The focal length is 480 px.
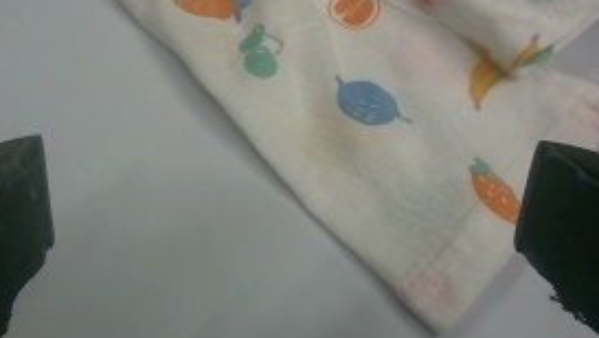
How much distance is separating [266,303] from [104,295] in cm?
4.9

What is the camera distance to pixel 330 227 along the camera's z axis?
16.9 cm

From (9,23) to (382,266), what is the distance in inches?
7.36

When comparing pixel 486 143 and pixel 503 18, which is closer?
pixel 486 143

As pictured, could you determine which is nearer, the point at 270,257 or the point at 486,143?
the point at 270,257

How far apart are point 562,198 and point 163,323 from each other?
10.7cm

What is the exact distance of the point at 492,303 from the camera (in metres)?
0.165

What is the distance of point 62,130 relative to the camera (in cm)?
16.9

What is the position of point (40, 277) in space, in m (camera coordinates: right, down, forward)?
(-0.078, 0.033, 0.137)

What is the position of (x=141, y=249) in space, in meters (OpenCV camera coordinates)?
(-0.051, 0.026, 0.150)

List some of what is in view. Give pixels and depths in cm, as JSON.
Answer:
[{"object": "cloth", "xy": [444, 297], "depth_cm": 16.2}]

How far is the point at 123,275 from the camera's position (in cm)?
14.4

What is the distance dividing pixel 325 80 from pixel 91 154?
102mm

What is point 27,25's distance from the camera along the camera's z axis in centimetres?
19.7

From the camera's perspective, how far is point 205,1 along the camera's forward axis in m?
0.216

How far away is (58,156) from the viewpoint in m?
0.162

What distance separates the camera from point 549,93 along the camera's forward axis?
0.235 metres

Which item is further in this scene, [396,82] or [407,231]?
[396,82]
